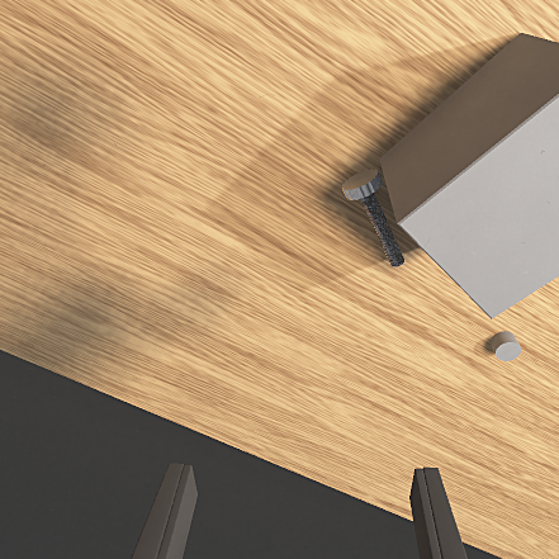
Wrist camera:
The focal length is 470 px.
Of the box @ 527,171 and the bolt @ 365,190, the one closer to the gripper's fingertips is the box.
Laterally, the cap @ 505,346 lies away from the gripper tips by 14cm right.
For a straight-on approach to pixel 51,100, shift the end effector 15cm left and 6cm up.
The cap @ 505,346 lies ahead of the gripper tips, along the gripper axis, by 19cm.
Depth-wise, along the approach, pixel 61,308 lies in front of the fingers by 21cm.
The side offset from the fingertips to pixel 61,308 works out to 19cm left.
